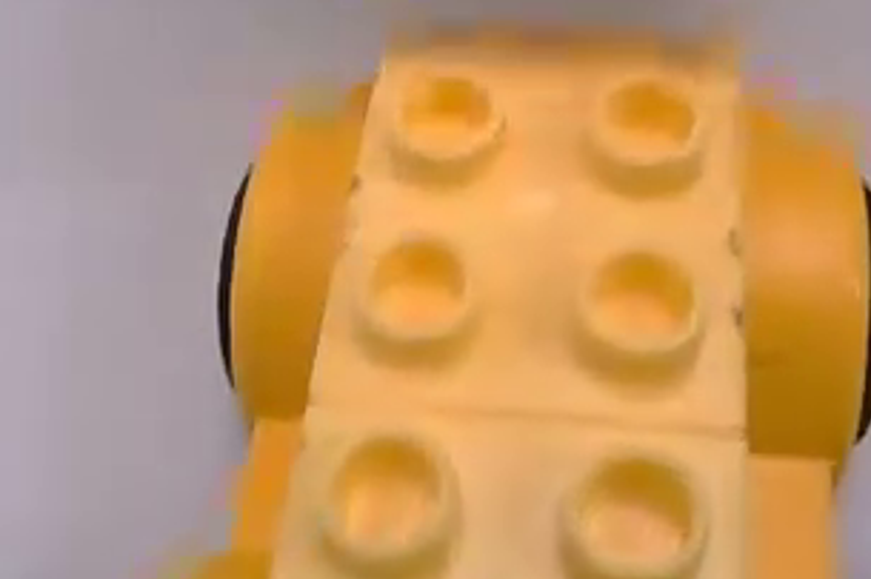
[request] Before the grasp: does the studded yellow plastic block near (544, 260) fit within a 10mm grip aperture? (yes/no)
[reply] no
[request] Where along the depth axis is the studded yellow plastic block near (544, 260), counting from the camera in mm? A rough figure will do.
[reply] 87mm
[request] Looking at this photo, what's the depth of the curved yellow block near (803, 189) in mm? A rough figure will do.
[reply] 98mm
